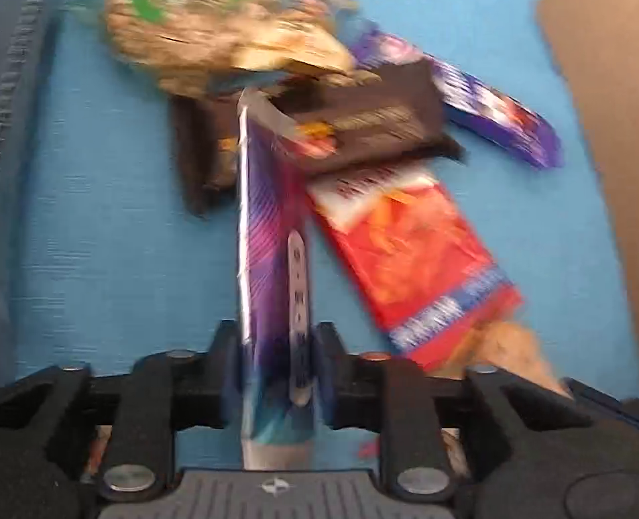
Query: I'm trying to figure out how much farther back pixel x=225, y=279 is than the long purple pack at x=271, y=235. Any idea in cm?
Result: 4.8 centimetres
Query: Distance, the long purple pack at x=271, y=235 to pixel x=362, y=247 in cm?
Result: 6.0 centimetres
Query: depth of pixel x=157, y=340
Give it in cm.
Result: 17.8 centimetres
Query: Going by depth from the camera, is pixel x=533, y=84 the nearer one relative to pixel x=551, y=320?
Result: No
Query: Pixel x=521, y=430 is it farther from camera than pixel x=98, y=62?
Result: No
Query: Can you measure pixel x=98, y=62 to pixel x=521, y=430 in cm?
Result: 22.6 centimetres
